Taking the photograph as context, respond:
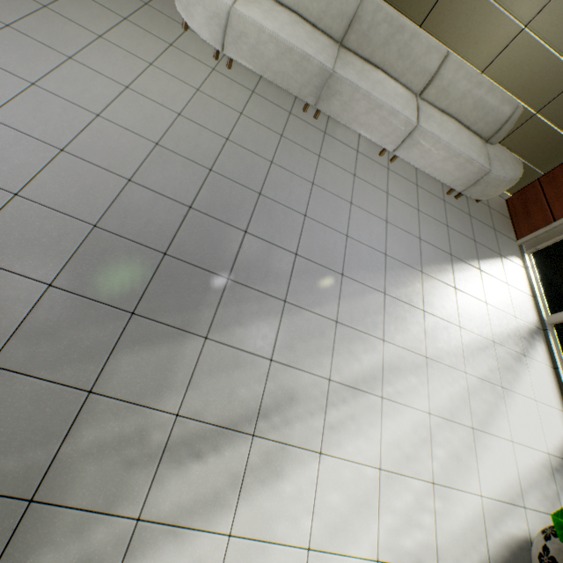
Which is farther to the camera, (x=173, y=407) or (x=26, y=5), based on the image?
(x=26, y=5)

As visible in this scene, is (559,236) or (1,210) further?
(559,236)

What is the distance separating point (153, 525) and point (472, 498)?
2.37 m

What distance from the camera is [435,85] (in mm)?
3580

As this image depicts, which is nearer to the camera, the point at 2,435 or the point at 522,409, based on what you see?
the point at 2,435

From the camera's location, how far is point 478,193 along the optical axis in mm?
4039

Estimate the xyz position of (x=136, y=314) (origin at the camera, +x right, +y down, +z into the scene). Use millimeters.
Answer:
(-955, 218, 1858)

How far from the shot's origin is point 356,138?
3.87 metres

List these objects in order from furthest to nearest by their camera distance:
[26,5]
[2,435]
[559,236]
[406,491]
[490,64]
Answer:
1. [559,236]
2. [490,64]
3. [26,5]
4. [406,491]
5. [2,435]

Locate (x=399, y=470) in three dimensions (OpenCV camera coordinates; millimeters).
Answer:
(887, 1414, 2109)

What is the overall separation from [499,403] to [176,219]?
3510 mm

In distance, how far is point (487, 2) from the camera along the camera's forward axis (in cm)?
306

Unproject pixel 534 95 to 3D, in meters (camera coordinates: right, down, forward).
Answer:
(3.28, -2.41, 3.65)

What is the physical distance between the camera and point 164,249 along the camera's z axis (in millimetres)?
2121

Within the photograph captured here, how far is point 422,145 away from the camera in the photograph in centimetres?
362

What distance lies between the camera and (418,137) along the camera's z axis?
355cm

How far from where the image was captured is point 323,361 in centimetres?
224

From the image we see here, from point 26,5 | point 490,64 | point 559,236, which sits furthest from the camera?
point 559,236

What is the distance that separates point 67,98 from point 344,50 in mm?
3062

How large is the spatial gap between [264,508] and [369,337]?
1.49 m

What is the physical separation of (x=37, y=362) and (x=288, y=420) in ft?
5.04

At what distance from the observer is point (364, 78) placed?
3.29m

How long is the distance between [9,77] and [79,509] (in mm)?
3080
